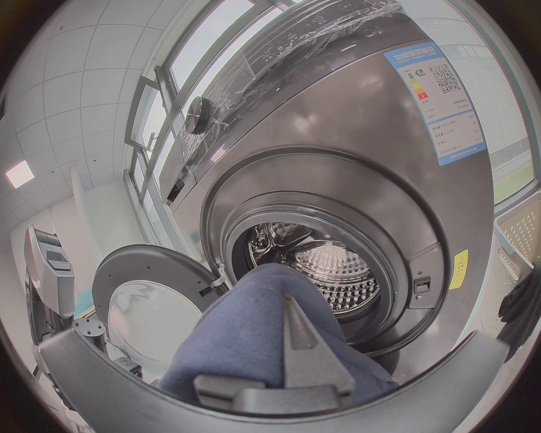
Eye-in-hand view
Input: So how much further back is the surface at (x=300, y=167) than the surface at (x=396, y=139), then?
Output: by 6.2 centimeters
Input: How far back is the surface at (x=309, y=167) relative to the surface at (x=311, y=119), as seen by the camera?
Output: It's 2.6 centimeters deeper.
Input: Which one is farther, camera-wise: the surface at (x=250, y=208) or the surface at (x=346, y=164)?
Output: The surface at (x=250, y=208), by depth.
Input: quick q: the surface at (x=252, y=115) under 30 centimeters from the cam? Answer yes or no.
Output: Yes.
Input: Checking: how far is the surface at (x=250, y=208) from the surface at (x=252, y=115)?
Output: It comes to 12.6 centimeters.
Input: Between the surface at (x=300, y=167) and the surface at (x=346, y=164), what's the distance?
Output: Looks like 4.9 centimeters.
